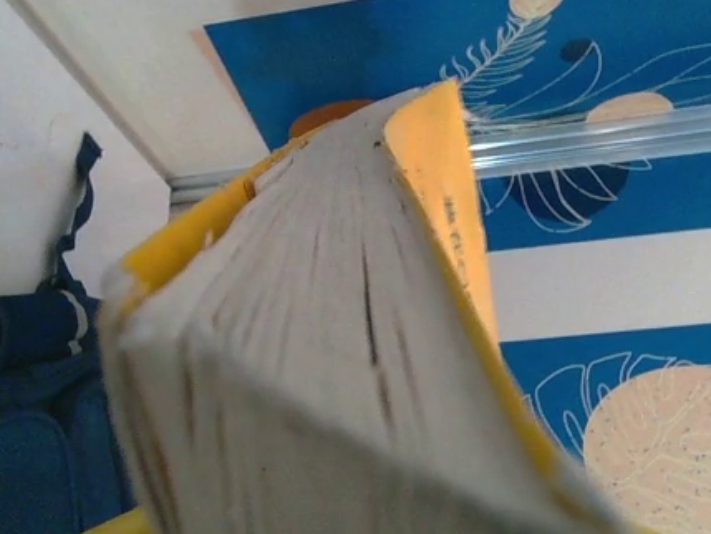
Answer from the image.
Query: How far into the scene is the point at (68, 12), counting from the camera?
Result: 56.9 cm
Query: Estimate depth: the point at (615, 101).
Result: 74.0 cm
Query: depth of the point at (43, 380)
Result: 39.3 cm
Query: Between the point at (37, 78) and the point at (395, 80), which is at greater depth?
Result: The point at (395, 80)
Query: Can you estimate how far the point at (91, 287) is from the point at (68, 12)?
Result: 24.9 cm
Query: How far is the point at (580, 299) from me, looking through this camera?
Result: 74.0 cm
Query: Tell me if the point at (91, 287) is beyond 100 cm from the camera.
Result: No
